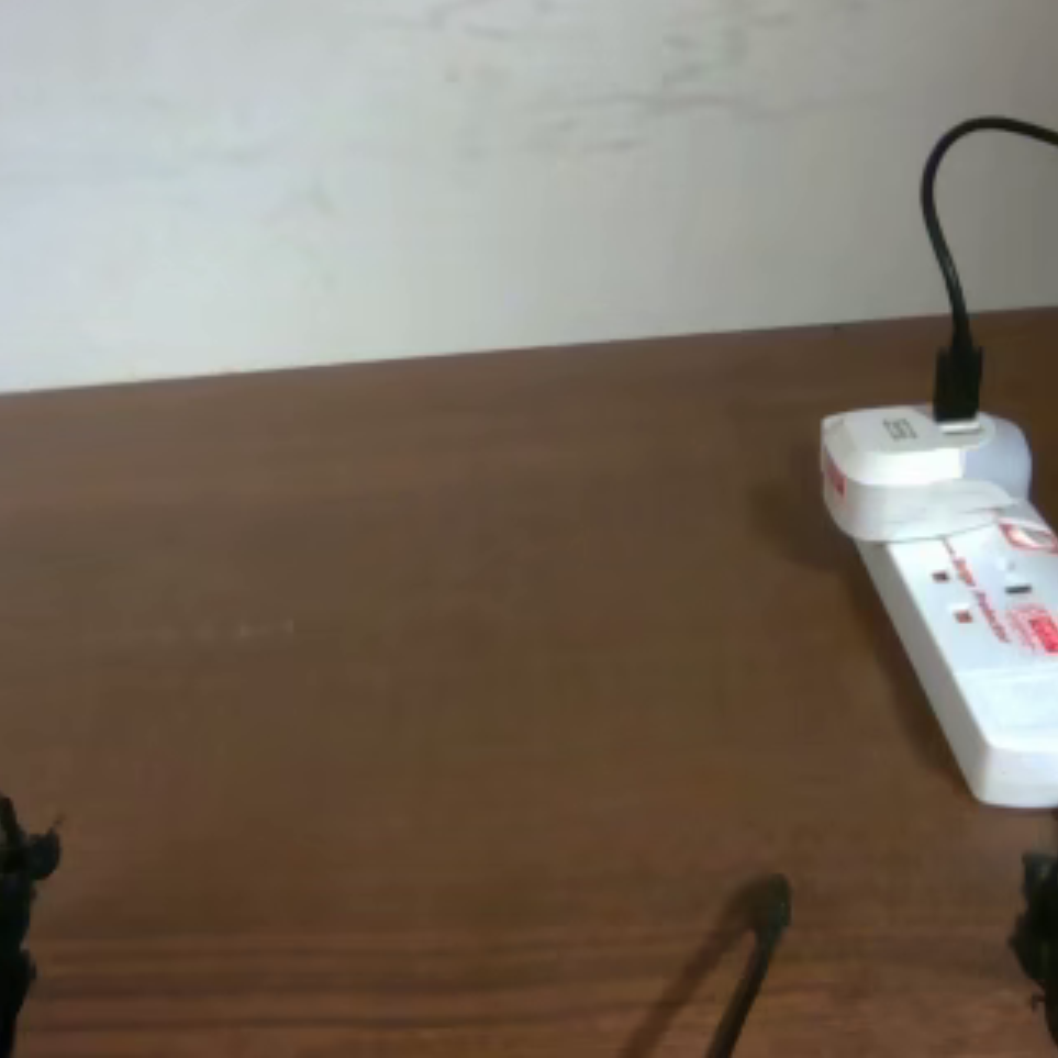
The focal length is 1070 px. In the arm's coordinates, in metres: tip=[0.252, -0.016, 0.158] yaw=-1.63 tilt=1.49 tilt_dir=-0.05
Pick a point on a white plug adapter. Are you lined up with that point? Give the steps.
White plug adapter: at (927, 463)
Spot straight below the gripper: below the picture
Offset right in the picture ≈ 0.123 m
Offset up in the picture ≈ 0.264 m
Picture right, in the arm's axes = (cos(yaw), sin(yaw)) = (cos(-1.63), sin(-1.63)) = (-0.059, -0.998)
Picture up, in the arm's axes = (-sin(yaw), cos(yaw)) = (0.998, -0.059)
Move = offset right · picture right + offset up · picture up = 0.123 · (-0.059, -0.998) + 0.264 · (0.998, -0.059) = (0.256, -0.138) m
Goal = tip + move = (0.252, -0.016) + (0.256, -0.138) = (0.508, -0.154) m
Distance to move = √(0.256² + (-0.138)²) = 0.291 m
Lined up (within 0.02 m)? 0.291 ≥ 0.02, so no
